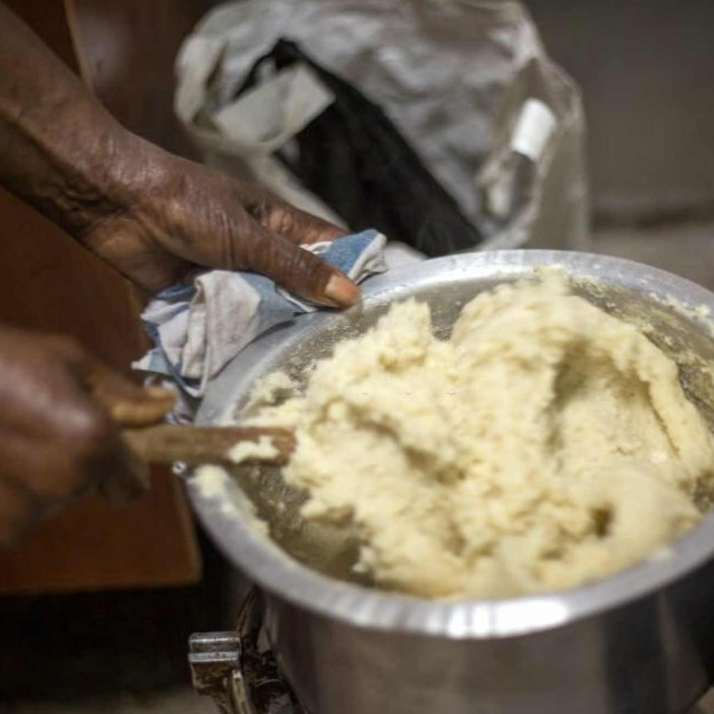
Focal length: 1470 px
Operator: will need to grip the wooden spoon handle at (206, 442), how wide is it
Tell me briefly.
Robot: The wooden spoon handle at (206, 442) measures 2.0cm across.
